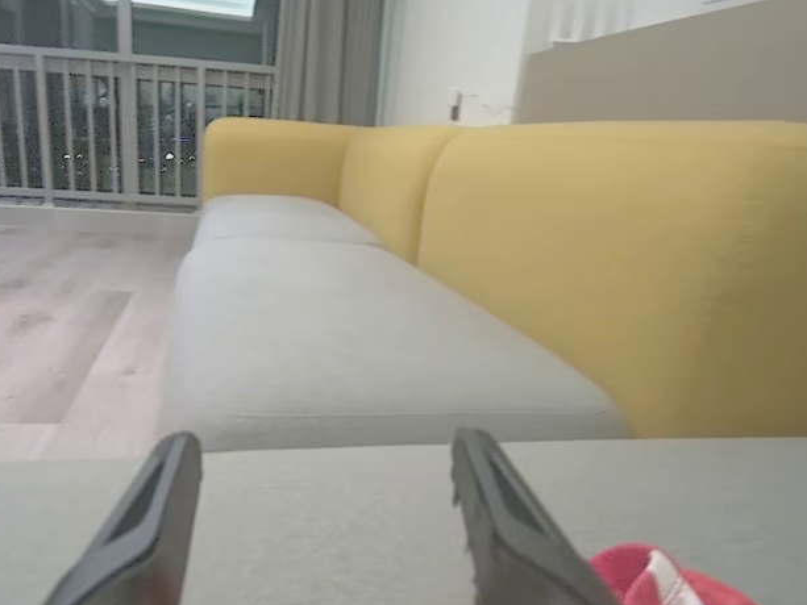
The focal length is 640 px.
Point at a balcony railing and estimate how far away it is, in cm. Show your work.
Location: (73, 125)
Edges: (88, 201), (97, 53)
Span in pixels = √((97 − 88)² + (201 − 53)²) = 148 px
True span ≈ 84.0 cm
Depth = focal length × true span ÷ span in pixels = 640 × 84.0 ÷ 148 = 363.2 cm
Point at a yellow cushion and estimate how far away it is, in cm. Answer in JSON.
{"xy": [698, 253], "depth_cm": 73.7}
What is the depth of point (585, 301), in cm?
94.9
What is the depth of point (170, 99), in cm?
378.5
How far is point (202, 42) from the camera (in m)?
3.754
